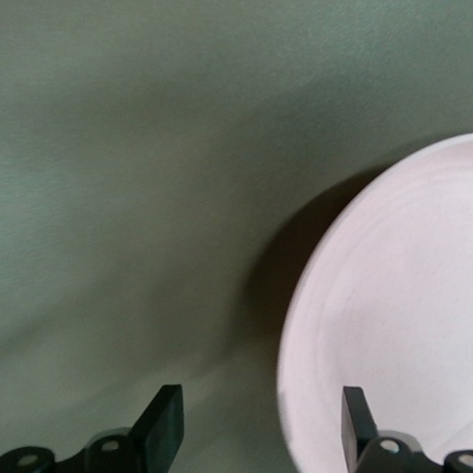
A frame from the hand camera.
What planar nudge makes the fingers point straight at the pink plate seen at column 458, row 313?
Right 0.10 metres, up 0.03 metres
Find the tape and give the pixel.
No tape visible
